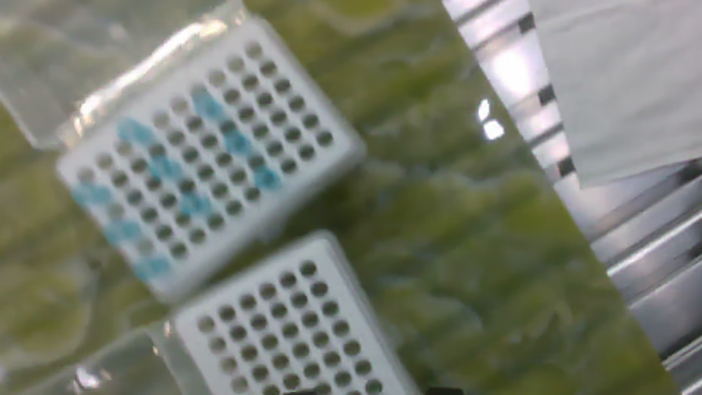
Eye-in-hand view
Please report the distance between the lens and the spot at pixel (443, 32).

The distance between the lens and the spot at pixel (443, 32) is 36.9 centimeters.

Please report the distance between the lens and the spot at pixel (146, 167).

The distance between the lens and the spot at pixel (146, 167) is 31.0 centimeters.

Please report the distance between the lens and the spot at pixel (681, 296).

The distance between the lens and the spot at pixel (681, 296) is 36.6 centimeters.

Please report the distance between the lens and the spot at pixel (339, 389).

The distance between the lens and the spot at pixel (339, 389) is 30.3 centimeters.

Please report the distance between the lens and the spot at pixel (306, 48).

The distance between the lens and the spot at pixel (306, 48) is 36.8 centimeters.

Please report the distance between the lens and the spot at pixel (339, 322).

The distance between the lens and the spot at pixel (339, 322) is 31.0 centimeters.

